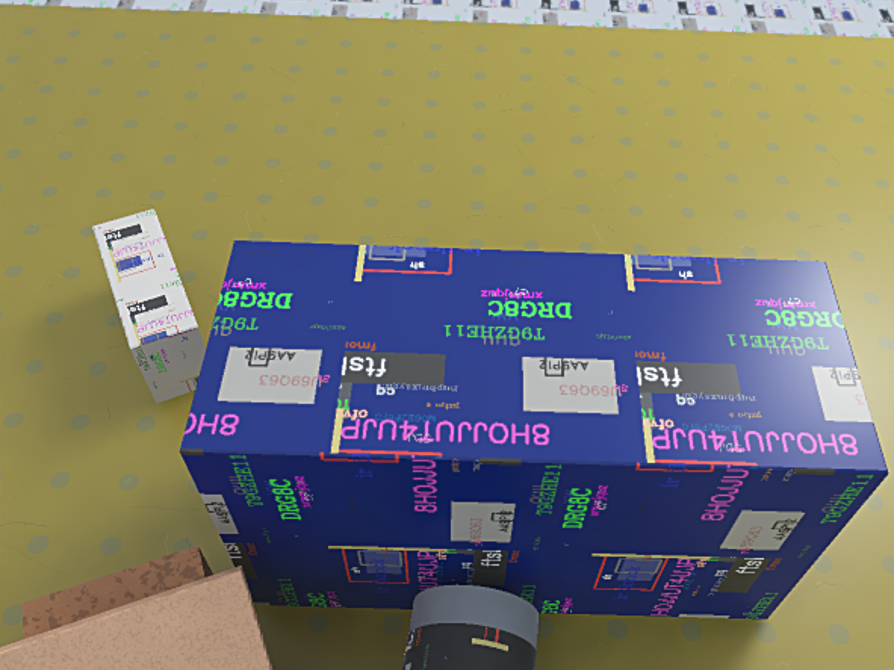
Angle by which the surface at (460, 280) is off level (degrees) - 0°
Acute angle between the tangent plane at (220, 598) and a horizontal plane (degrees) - 36°
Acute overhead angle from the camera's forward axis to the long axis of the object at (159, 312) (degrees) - 25°
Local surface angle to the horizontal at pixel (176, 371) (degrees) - 90°
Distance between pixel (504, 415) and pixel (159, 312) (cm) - 21.2 centimeters
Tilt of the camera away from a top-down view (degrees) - 38°
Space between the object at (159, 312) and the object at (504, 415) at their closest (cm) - 4.6 centimeters
